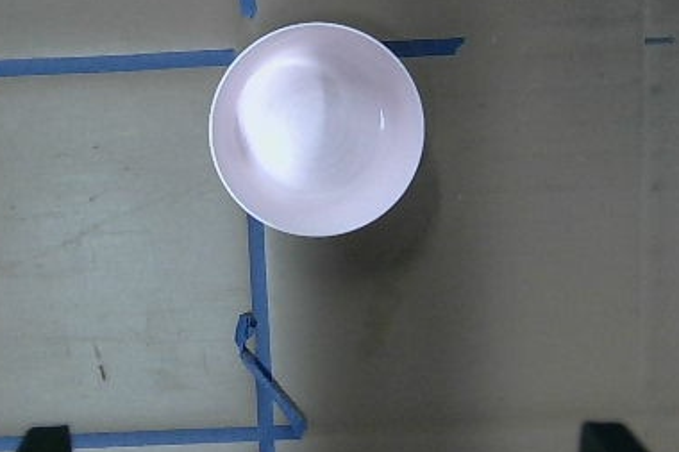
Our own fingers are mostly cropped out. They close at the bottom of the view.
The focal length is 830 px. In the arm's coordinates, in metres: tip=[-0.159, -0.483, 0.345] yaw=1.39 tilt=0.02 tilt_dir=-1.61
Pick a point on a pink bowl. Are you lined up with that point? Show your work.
Pink bowl: at (315, 131)
Going straight down, the gripper lands at: (297, 168)
Error right in the picture ≈ 0.010 m
Error up in the picture ≈ 0.022 m
Picture right, in the arm's axes = (cos(yaw), sin(yaw)) = (cos(1.39), sin(1.39)) = (0.180, 0.984)
Picture up, in the arm's axes = (-sin(yaw), cos(yaw)) = (-0.984, 0.180)
Move = error right × picture right + error up × picture up = 0.010 × (0.180, 0.984) + 0.022 × (-0.984, 0.180) = (-0.020, 0.014) m
Target = tip + move = (-0.159, -0.483) + (-0.020, 0.014) = (-0.179, -0.469) m
Distance to move = √((-0.020)² + 0.014²) = 0.024 m
Lined up (within 0.02 m)? 0.024 ≥ 0.02, so no
